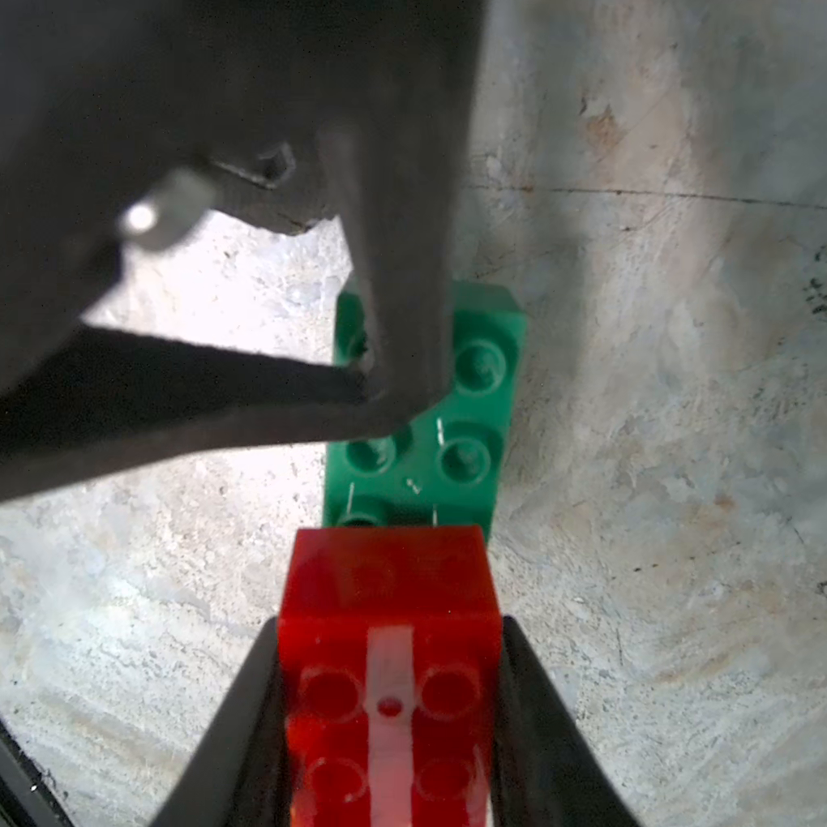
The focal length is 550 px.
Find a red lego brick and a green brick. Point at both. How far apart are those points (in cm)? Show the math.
Red lego brick: at (392, 623), depth ≈ 7.7 cm
Green brick: at (413, 477), depth ≈ 9.5 cm
Difference in the image plane ≈ 1.5 cm
Depth difference = 9.5 - 7.7 = 1.8 cm
Distance = √(difference in the image plane² + depth difference²) = √(1.5² + 1.8²) = 2.3 cm
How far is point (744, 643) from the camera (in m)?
0.153
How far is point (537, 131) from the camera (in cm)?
11.7
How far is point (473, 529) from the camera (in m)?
0.092
